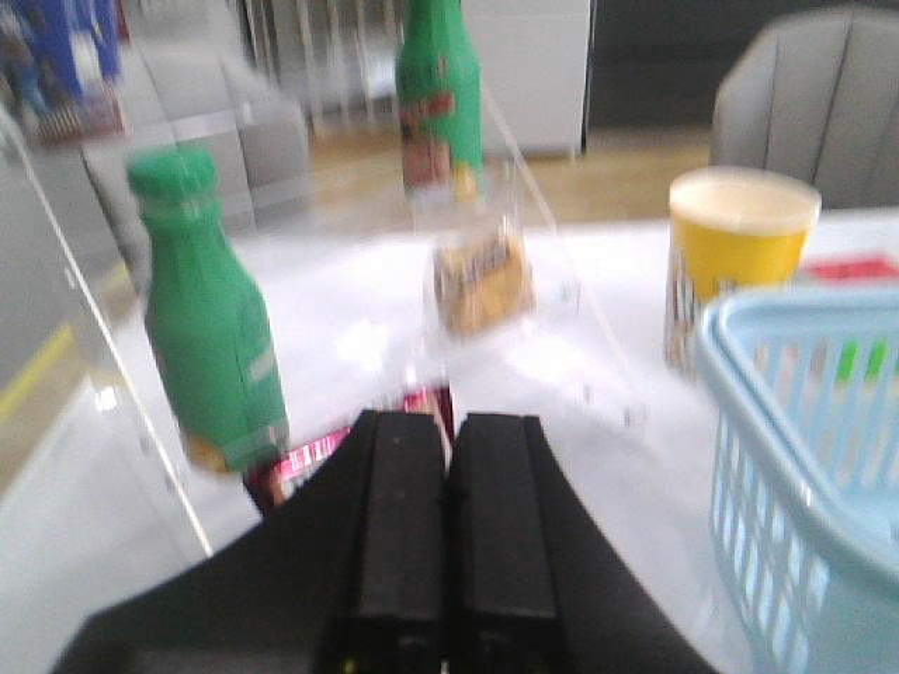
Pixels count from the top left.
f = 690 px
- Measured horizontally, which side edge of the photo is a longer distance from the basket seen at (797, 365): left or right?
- Left.
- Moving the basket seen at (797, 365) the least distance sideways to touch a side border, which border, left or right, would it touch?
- Right.
